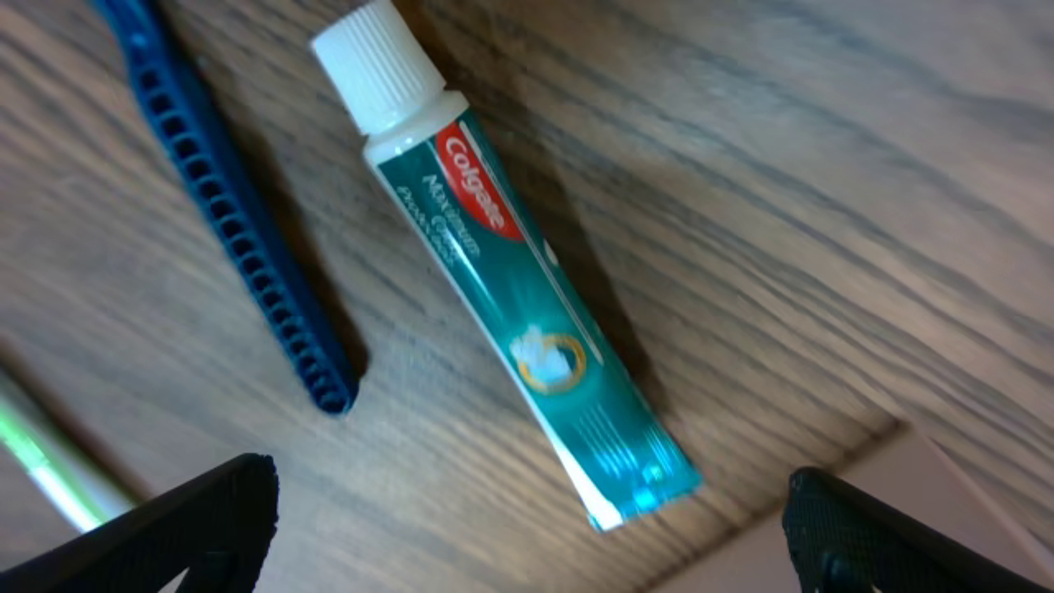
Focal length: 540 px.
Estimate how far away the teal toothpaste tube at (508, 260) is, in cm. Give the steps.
Actual size ≈ 2.0 cm
Edges: (458, 292), (543, 239)
Apparent size = √((543 − 458)² + (292 − 239)²) = 100 px
Distance from the camera = focal length × actual size / apparent size = 540 × 2.0 / 100 = 10.8 cm
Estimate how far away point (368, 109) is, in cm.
9.2
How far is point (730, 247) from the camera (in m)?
0.123
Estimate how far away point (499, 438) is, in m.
0.151
